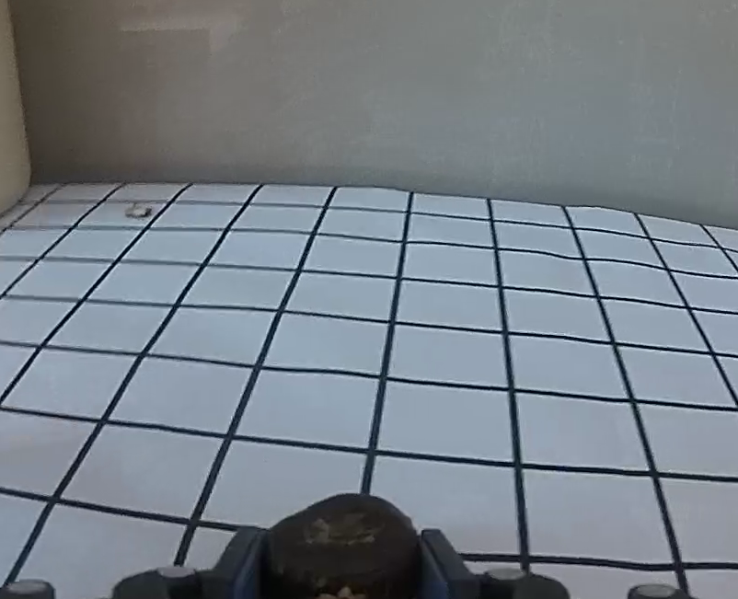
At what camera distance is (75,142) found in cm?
44.9

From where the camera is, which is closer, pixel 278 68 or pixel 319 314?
pixel 319 314

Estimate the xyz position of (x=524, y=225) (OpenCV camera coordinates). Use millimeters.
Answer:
(89, -43, 387)

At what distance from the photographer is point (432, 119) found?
16.87 inches

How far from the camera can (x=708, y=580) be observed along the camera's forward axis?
172 millimetres

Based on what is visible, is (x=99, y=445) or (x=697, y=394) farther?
(x=697, y=394)

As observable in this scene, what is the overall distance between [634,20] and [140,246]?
32.5cm

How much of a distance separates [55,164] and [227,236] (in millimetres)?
191

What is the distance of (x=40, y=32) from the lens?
413 millimetres

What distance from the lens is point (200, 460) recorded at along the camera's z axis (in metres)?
0.21

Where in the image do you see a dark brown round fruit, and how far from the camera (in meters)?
[340, 570], 0.122 meters

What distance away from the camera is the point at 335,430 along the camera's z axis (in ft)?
0.75

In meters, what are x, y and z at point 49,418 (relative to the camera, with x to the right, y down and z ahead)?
(-0.116, 0.041, 0.226)

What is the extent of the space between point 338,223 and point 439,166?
10.0cm

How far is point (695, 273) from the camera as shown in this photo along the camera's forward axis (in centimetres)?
34.9

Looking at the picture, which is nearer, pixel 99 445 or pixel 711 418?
pixel 99 445

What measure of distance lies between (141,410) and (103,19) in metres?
0.30

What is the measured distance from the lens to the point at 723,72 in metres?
0.39
